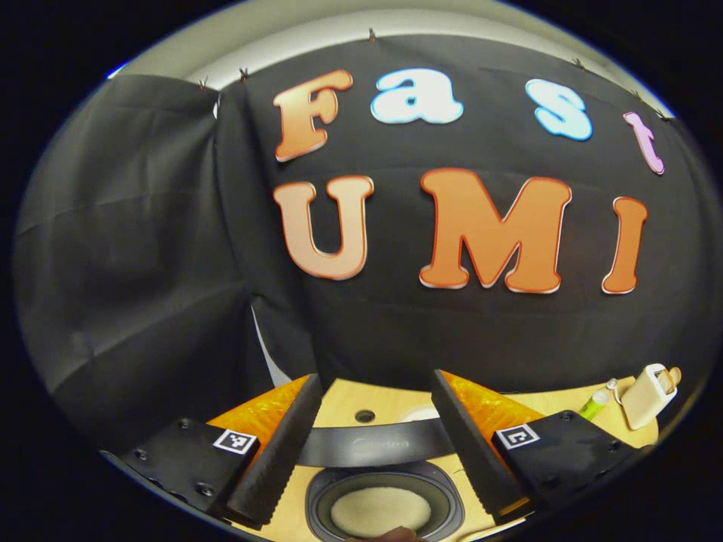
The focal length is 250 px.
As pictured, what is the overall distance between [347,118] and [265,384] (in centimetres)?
128.8

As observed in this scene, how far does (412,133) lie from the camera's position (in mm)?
501

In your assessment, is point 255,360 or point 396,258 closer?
point 396,258

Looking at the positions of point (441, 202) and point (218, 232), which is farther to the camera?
point (218, 232)

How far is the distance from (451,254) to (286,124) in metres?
0.69

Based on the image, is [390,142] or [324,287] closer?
[390,142]

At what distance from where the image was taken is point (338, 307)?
751 mm

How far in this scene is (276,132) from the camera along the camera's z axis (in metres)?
0.65

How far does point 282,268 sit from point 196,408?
70.3 cm

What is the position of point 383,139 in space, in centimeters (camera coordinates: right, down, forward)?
(5.5, -38.4, 53.4)

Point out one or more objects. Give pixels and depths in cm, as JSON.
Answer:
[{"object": "lid", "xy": [376, 446], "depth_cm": 11.6}]

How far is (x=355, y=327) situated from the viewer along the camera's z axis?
29.35 inches

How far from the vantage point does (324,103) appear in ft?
1.83

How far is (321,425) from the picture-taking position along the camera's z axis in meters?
0.51

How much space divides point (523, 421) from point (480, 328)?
577mm

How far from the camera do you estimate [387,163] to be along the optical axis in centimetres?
55.0

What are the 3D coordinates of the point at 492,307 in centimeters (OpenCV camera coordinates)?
(33.8, 10.5, 54.8)

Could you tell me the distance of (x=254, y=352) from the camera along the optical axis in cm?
95.9
